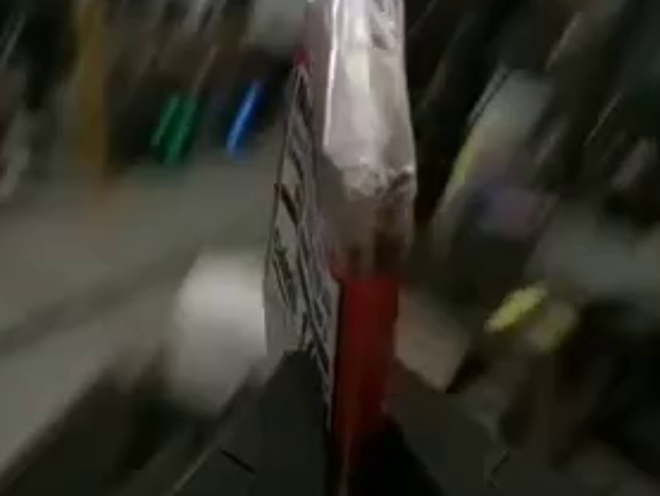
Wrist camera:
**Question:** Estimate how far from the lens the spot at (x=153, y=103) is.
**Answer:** Approximately 488.4 cm.

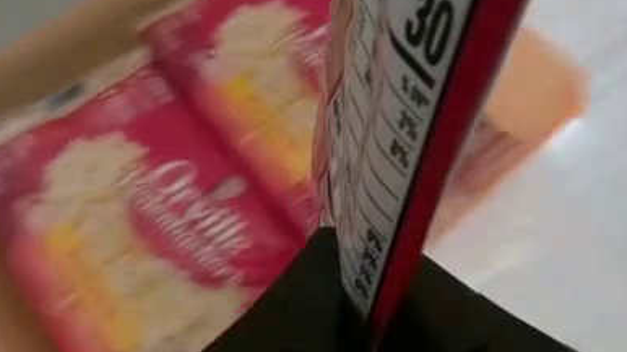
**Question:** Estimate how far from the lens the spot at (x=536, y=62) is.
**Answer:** Approximately 24.4 cm.

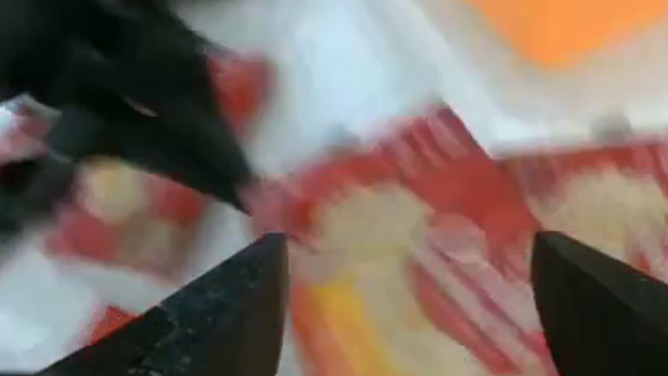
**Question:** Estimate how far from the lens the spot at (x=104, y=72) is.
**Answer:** Approximately 22.7 cm.

